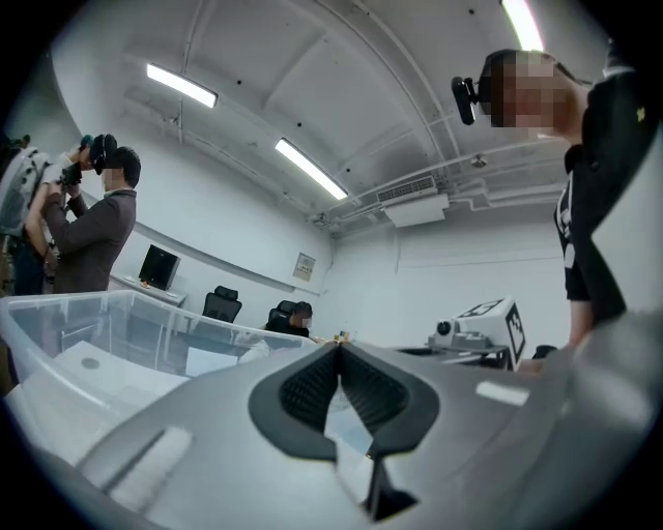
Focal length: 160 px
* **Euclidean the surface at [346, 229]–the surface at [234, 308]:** 2.99m.
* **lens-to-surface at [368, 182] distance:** 2.60m.
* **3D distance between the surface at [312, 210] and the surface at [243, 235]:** 1.43m.
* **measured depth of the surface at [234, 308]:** 1.93m.
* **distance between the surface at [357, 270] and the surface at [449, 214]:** 2.03m.
